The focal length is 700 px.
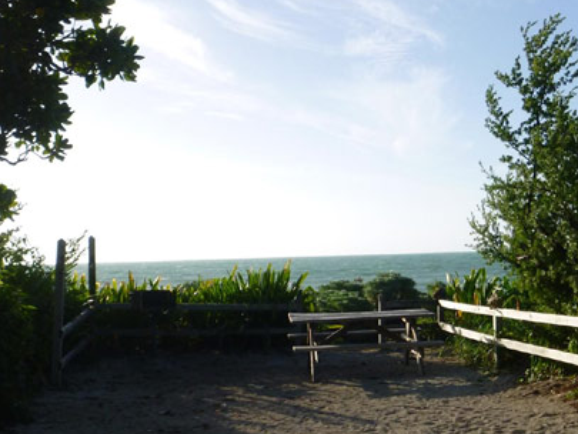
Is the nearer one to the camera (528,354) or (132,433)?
(132,433)

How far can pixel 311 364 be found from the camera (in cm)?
1050

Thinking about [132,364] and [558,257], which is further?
[132,364]

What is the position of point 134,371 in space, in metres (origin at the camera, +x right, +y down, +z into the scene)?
(-2.48, 2.52, 11.33)

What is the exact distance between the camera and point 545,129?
9.51 meters

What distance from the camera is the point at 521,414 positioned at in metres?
7.70

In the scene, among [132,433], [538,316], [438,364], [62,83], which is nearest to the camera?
[62,83]

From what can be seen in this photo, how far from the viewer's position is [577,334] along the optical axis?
357 inches

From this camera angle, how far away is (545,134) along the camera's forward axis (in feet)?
31.1

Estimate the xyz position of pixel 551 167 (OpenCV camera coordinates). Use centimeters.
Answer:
(351, -65, 918)

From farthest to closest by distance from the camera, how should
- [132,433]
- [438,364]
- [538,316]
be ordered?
[438,364]
[538,316]
[132,433]

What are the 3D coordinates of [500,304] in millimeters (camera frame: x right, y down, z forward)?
(3368, 1403, 10879)

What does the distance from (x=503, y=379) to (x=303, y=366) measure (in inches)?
138

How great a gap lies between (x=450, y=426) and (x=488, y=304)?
13.1ft

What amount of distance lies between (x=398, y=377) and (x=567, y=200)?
3.68m

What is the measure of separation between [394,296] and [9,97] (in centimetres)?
1342

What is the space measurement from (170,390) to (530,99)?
6.59 m

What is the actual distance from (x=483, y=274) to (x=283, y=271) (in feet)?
13.3

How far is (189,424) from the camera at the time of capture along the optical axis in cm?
782

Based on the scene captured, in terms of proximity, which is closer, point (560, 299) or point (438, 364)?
point (560, 299)

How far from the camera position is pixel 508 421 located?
7.40 m

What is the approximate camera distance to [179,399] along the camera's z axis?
9.31 m

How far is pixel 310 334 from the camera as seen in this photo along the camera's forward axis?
10955 millimetres
